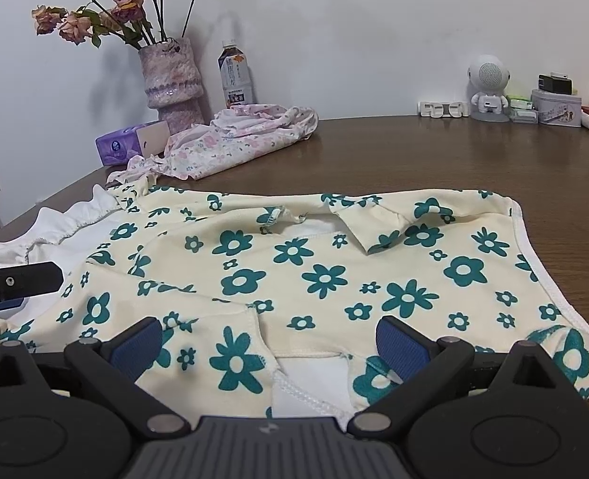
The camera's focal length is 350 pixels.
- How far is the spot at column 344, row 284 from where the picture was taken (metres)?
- Approx. 0.215 metres.
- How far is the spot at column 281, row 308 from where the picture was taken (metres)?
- Approx. 0.204 metres.
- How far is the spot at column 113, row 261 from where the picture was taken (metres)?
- Approx. 0.275 metres.
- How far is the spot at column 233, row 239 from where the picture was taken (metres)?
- Approx. 0.282 metres.
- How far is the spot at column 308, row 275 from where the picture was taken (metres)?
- Approx. 0.230 metres.
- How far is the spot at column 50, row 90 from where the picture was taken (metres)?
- Approx. 0.907 metres.
